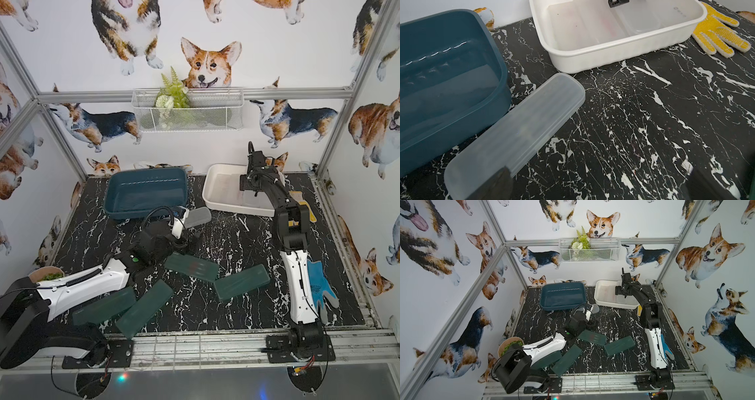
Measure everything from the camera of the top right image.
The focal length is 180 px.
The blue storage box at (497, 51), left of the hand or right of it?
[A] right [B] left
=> B
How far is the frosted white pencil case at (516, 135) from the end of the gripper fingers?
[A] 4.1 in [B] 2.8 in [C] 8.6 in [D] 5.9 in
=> C
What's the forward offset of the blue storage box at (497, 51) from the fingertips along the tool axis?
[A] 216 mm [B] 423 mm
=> A
